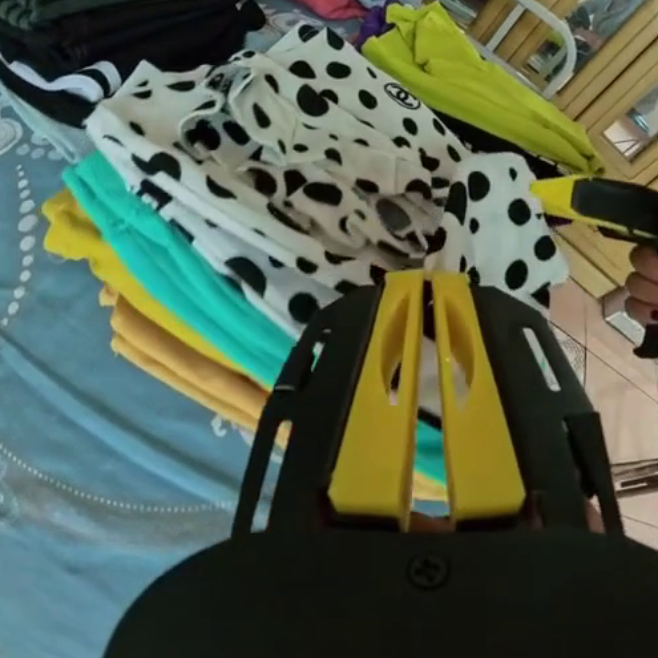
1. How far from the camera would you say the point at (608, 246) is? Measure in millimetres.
1465 millimetres.
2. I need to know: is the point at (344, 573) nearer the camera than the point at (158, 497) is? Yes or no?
Yes.
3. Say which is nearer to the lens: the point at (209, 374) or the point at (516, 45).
The point at (209, 374).
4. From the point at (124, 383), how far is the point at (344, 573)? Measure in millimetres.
322 millimetres.
